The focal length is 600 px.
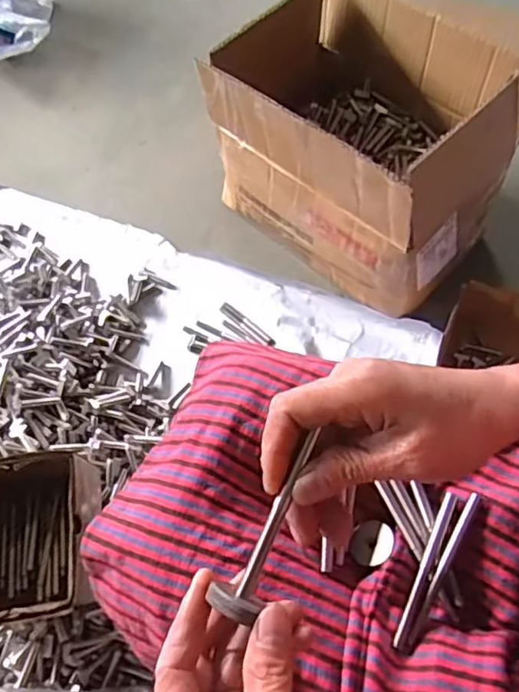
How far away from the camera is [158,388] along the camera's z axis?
82.9 centimetres

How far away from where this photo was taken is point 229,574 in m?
0.346

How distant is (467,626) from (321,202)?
1.771 feet

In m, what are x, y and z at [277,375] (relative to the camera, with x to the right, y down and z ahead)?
(0.013, 0.021, 0.410)

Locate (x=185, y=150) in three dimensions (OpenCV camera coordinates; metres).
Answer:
(-0.126, -0.337, 1.045)

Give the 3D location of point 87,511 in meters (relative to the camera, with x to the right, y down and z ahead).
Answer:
(-0.192, 0.186, 0.670)

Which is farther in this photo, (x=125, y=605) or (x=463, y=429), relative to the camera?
(x=125, y=605)

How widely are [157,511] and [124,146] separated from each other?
2.777ft

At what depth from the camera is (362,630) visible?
335 millimetres

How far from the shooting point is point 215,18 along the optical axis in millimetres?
1244

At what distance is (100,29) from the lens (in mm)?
1253

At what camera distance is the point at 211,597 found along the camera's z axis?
10.45 inches

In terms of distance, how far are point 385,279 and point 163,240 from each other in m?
0.374

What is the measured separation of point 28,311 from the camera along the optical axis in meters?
0.857

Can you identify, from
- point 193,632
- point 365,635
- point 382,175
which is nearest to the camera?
point 193,632

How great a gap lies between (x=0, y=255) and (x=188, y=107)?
16.92 inches

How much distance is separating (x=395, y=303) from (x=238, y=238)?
288mm

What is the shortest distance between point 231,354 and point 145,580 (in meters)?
0.168

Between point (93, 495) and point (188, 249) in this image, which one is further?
point (188, 249)

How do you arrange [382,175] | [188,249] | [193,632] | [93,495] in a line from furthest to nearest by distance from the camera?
[188,249], [93,495], [382,175], [193,632]

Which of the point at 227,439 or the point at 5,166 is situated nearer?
the point at 227,439

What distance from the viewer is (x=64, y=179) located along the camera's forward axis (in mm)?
1071

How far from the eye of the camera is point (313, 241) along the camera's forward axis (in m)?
0.829
